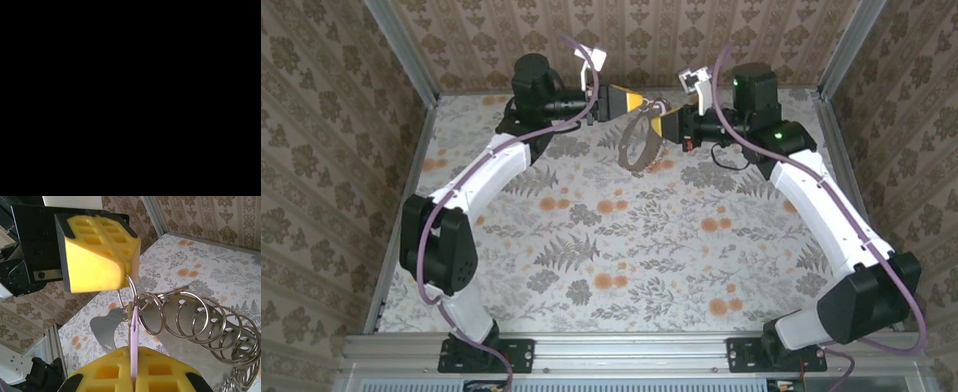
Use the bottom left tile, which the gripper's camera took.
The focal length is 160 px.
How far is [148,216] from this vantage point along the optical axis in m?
0.783

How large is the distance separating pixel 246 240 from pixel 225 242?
76 mm

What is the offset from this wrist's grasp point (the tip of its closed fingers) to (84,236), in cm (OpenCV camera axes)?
(-3.0, -7.0, 0.2)

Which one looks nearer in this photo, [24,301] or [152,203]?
[24,301]

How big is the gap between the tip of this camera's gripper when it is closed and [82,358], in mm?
540

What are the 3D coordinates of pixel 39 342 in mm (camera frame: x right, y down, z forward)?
(-440, 234, 756)

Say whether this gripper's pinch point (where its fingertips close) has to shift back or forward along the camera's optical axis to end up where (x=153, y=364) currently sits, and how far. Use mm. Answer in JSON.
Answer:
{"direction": "back", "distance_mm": 22}

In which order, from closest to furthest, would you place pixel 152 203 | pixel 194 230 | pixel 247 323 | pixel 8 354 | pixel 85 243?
pixel 85 243 < pixel 247 323 < pixel 8 354 < pixel 194 230 < pixel 152 203

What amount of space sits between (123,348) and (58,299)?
744mm

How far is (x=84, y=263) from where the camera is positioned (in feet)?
0.293

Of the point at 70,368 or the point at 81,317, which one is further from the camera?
the point at 81,317

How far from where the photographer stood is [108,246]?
94 millimetres

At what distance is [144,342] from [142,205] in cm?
62.1

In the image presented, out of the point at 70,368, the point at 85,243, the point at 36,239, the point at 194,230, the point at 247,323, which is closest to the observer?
the point at 85,243

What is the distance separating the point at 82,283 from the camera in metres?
0.095

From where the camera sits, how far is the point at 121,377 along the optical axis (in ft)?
0.201

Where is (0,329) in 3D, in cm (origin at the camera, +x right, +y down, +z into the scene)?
(-56.8, 15.3, 68.2)

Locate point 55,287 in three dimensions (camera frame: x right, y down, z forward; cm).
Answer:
(-34.4, -2.6, 72.0)

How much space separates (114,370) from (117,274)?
0.047m

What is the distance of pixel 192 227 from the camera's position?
668 millimetres

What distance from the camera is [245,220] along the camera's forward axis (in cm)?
46.6

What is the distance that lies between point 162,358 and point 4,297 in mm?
257

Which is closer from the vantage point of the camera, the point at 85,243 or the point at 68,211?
the point at 85,243

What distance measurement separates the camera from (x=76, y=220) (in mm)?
112

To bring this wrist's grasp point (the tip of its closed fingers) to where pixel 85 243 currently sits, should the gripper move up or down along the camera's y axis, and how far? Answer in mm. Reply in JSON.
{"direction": "up", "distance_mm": 64}

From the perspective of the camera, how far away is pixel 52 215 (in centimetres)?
12.5

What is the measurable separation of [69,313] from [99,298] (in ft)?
0.641
